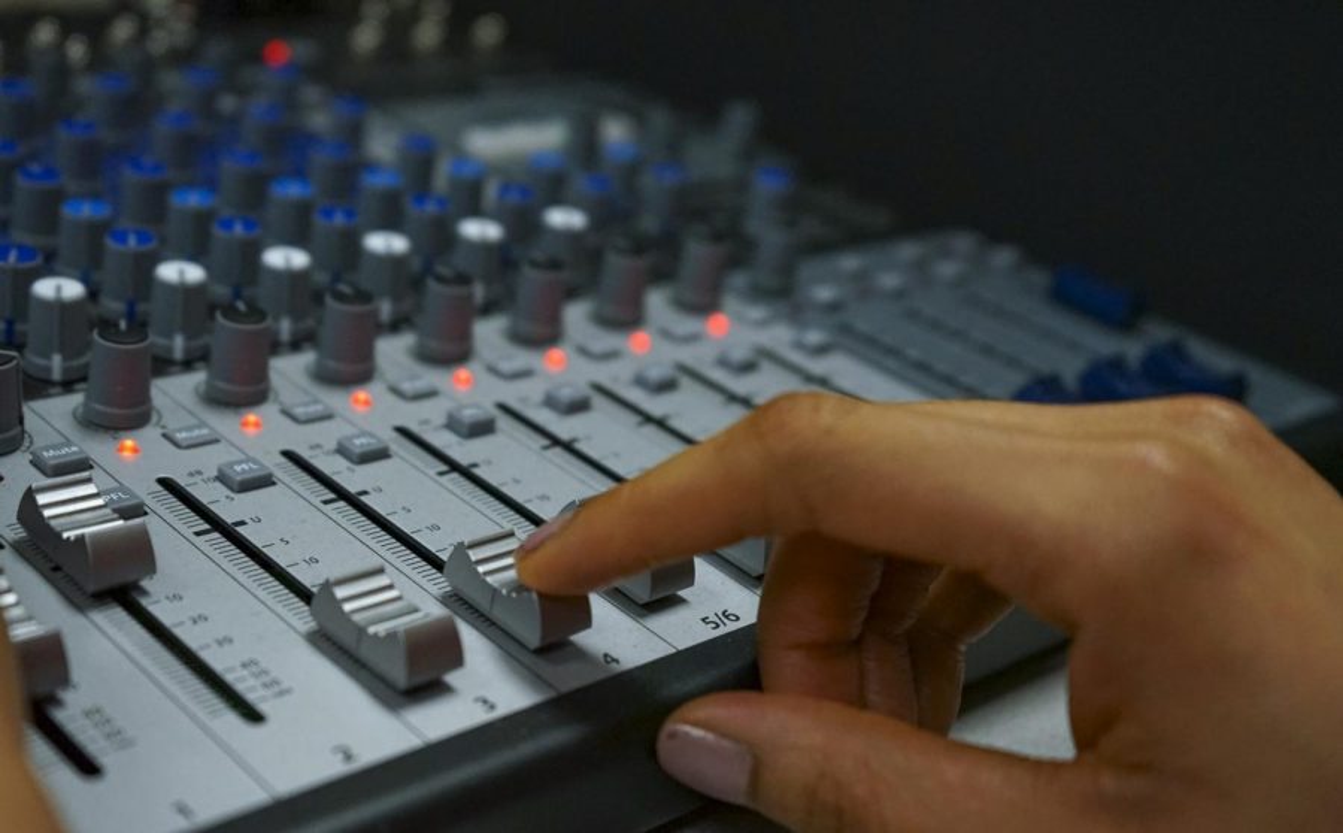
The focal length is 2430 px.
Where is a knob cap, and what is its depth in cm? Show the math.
Pixel: (57, 330)
Opposite edges: (57, 382), (58, 278)
Size in the image = sqrt((58 - 57)^2 + (382 - 278)^2) = 104 px
Physical size ≈ 1.5 cm
Distance = focal length * physical size / size in the image = 2430 * 1.5 / 104 = 35.0 cm
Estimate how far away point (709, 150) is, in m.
0.510
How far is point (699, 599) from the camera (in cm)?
32.8
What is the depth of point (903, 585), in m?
0.317
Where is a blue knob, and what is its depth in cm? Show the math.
Pixel: (235, 259)
Opposite edges: (230, 302), (239, 214)
Size in the image = sqrt((239 - 230)^2 + (302 - 214)^2) = 88 px
Physical size ≈ 1.4 cm
Distance = focal length * physical size / size in the image = 2430 * 1.4 / 88 = 38.7 cm
